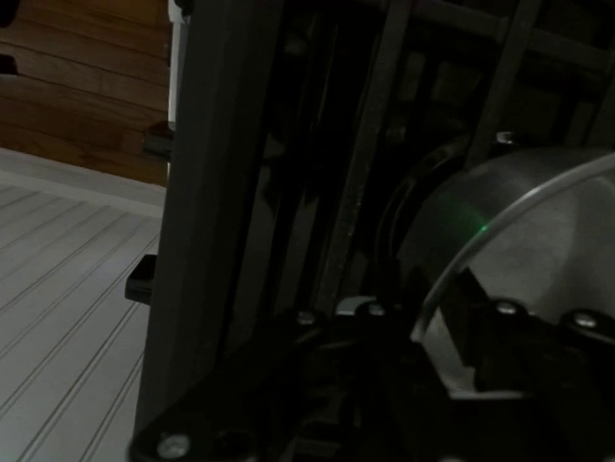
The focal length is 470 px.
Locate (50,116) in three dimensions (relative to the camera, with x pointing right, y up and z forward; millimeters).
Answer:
(-593, 265, 1134)

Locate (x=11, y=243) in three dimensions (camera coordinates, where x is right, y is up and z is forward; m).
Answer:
(-0.462, -0.020, 0.768)

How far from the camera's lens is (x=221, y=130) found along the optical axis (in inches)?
7.71

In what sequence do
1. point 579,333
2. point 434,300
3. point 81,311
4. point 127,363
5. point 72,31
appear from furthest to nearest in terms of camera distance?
1. point 72,31
2. point 81,311
3. point 127,363
4. point 434,300
5. point 579,333

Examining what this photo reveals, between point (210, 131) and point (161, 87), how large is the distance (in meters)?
1.009

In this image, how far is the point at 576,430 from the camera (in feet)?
0.239

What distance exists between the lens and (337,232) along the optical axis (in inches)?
8.35

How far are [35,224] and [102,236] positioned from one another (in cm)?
10.9

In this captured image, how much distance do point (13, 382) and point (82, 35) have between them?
85.4 centimetres

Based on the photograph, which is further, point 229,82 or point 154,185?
point 154,185

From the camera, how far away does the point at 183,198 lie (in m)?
0.207

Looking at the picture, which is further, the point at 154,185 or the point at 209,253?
the point at 154,185

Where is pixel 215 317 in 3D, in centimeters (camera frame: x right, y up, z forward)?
(-4.4, -4.2, 22.8)

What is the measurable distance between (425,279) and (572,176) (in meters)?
0.052

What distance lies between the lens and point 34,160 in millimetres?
1125

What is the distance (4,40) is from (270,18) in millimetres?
1161

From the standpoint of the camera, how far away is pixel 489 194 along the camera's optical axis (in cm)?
14.7

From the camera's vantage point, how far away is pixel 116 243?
86.1cm

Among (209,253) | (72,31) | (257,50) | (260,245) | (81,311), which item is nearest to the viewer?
(257,50)

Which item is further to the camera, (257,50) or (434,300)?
(257,50)

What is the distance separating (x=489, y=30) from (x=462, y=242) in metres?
0.103

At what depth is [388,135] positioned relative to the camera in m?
0.254

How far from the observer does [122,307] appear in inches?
26.35
